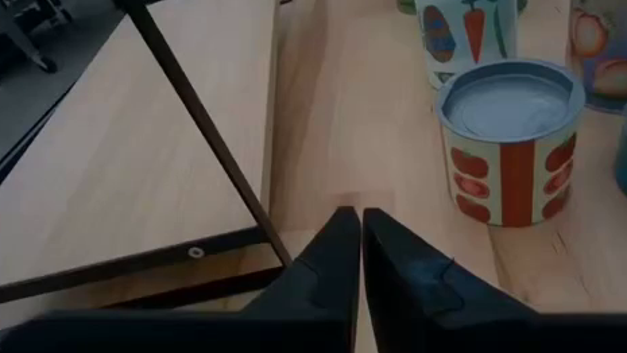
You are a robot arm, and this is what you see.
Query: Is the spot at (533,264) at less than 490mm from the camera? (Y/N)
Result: Y
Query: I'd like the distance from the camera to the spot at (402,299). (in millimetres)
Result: 76mm
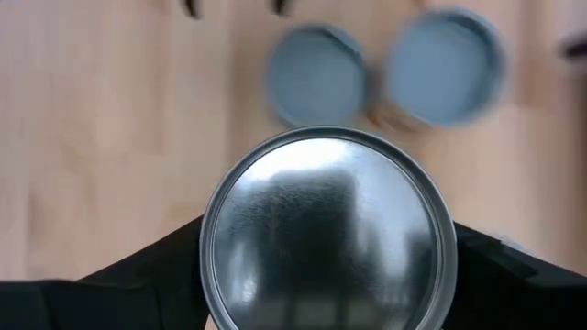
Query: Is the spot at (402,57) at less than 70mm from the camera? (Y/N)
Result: N
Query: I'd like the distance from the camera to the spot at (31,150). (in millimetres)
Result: 201mm
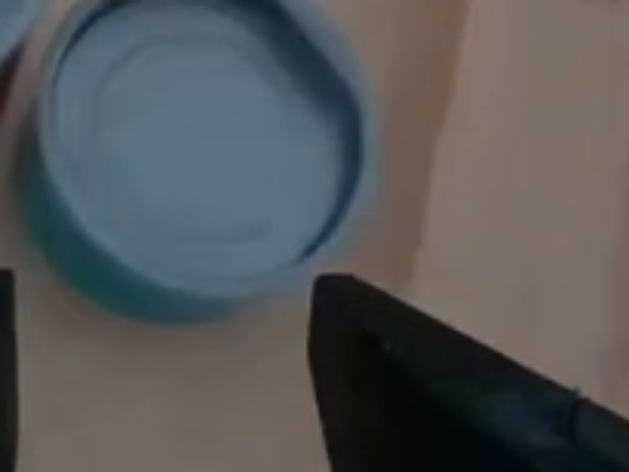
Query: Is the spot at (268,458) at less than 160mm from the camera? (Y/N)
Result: N
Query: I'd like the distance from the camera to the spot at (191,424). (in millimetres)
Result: 200mm
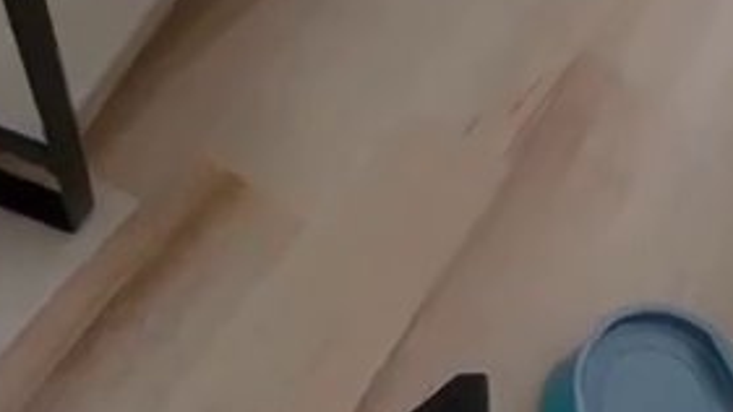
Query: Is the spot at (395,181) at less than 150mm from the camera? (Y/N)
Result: N
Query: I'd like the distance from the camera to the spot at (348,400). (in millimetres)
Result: 271mm
